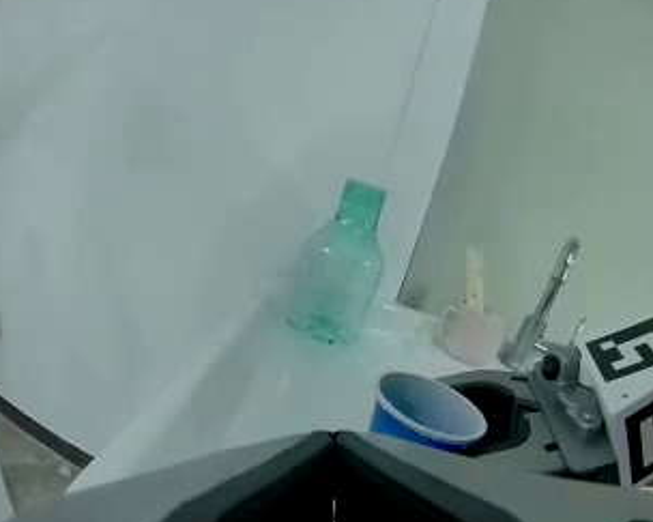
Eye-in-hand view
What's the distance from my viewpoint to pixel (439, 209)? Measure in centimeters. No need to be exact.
It's 70cm away.

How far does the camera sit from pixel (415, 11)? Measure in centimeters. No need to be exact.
Its depth is about 53cm.

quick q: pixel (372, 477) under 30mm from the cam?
No

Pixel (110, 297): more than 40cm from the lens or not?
Yes

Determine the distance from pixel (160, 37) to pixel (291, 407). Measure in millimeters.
I'd say 769mm.

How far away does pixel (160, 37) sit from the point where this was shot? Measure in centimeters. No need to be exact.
Roughly 59cm.

